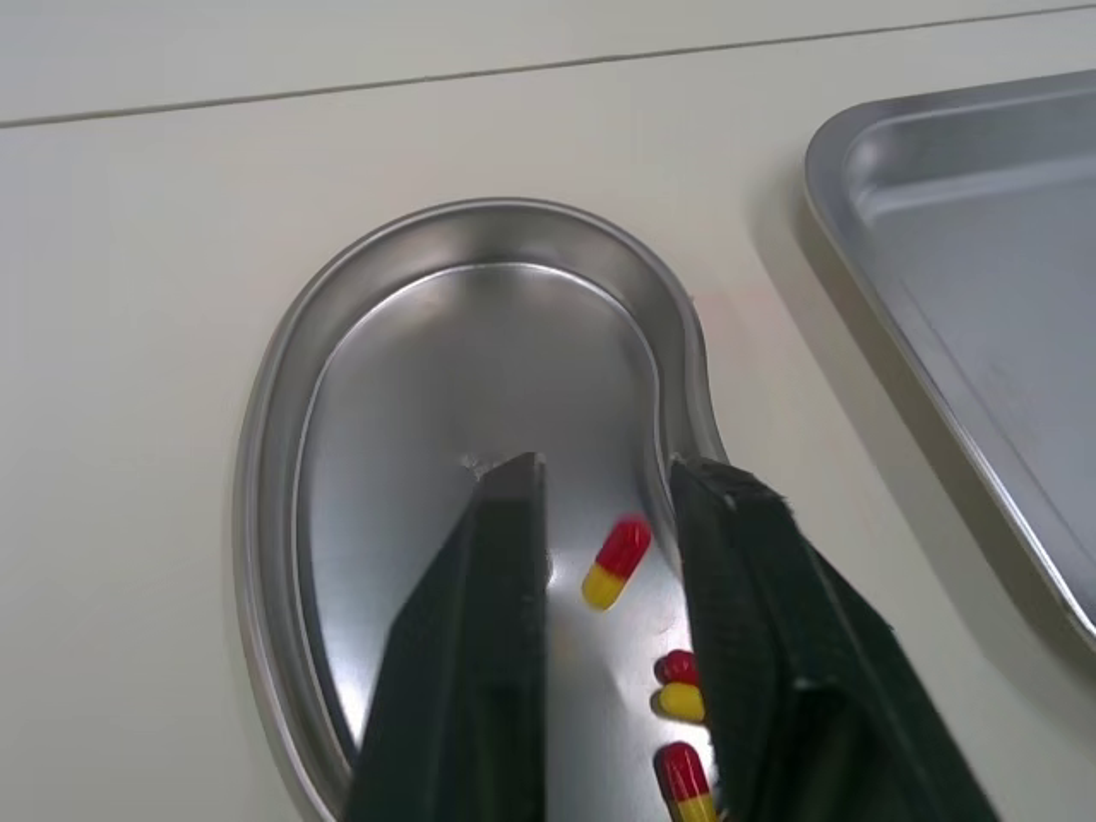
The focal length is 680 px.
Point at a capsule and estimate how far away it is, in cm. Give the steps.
Location: (625, 543)
Edges: (590, 603), (641, 519)
Apparent size = √((641 - 590)² + (603 - 519)²) = 98 px
True size ≈ 2.4 cm
Distance from the camera = focal length · true size / apparent size = 680 · 2.4 / 98 = 16.7 cm
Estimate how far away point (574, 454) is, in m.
0.173
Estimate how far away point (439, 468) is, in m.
0.167
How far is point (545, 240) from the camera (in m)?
0.203
